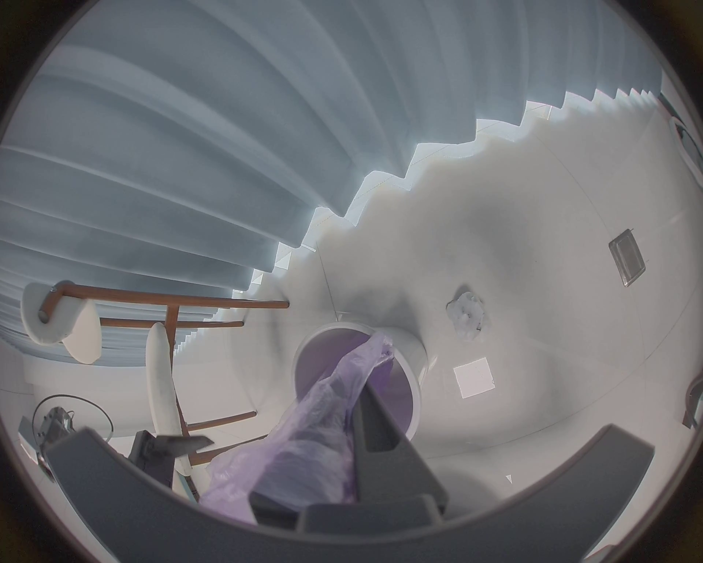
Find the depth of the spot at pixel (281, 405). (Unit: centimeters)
63.8 centimeters
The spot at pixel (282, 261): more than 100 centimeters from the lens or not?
nope
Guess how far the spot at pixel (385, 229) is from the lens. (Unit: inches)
20.5 inches
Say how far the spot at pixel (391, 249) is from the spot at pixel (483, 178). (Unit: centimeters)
31.1 centimeters
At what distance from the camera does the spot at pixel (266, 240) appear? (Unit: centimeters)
65.4 centimeters
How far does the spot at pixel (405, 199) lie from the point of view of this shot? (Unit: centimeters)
49.6 centimeters
